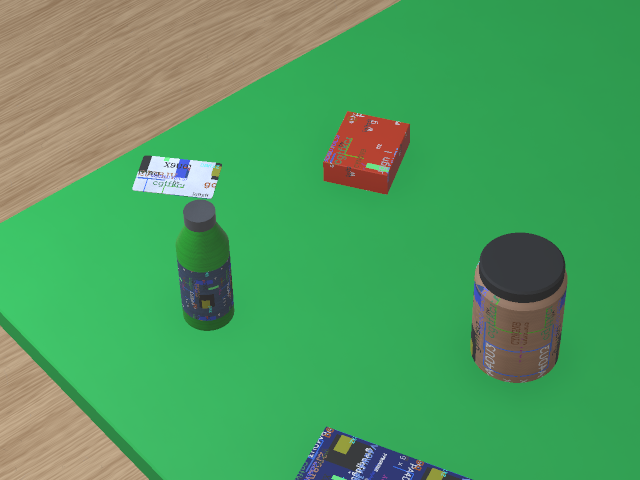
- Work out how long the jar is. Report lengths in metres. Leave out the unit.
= 0.14
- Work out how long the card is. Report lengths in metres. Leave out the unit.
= 0.08
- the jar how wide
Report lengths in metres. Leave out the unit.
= 0.08
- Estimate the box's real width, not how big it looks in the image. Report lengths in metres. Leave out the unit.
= 0.07
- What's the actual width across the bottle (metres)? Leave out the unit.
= 0.05
